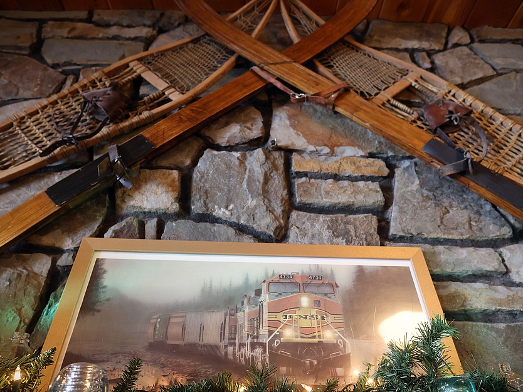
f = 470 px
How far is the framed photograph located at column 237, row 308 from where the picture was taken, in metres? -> Estimated at 0.872 metres.
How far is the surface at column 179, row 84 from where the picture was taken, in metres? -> Estimated at 1.138 metres.
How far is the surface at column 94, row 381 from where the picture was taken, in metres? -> Estimated at 0.616 metres.
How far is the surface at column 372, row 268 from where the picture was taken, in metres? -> Estimated at 0.930 metres.
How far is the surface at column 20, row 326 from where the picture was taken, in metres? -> Estimated at 0.863 metres.
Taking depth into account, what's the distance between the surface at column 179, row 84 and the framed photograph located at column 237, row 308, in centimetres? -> Best guess: 58.9 centimetres.
